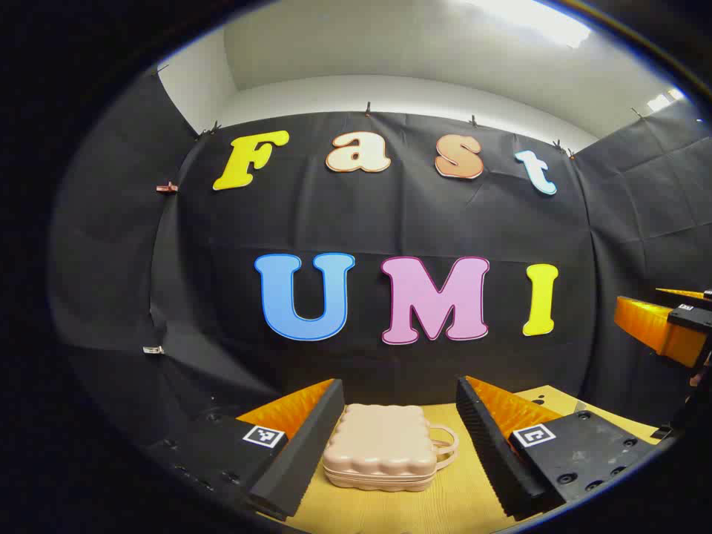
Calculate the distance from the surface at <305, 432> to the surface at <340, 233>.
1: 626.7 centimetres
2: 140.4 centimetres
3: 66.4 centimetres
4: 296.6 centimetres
3
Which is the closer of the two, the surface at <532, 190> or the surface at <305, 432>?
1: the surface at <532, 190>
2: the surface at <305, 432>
2
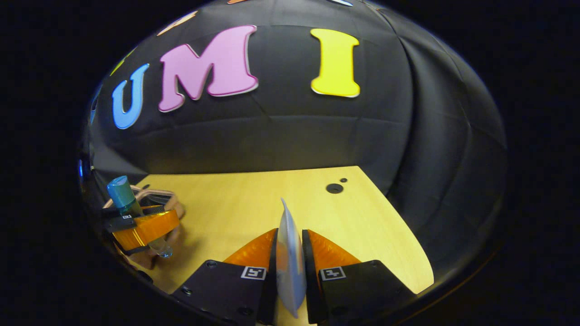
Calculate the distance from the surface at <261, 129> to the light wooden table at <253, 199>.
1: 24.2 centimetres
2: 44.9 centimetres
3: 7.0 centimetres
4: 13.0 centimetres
1
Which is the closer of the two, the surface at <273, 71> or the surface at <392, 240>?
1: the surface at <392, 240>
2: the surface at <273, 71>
1
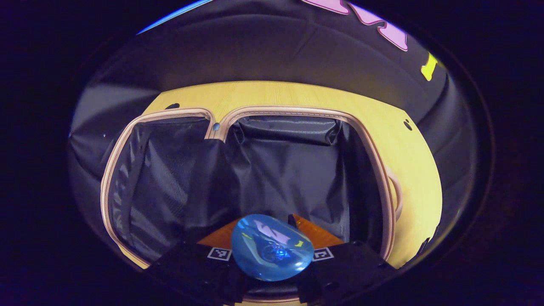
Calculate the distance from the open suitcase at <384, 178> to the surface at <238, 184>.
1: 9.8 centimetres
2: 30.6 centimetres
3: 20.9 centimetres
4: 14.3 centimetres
3
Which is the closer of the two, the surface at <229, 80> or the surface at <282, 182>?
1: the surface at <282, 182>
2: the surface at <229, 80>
1
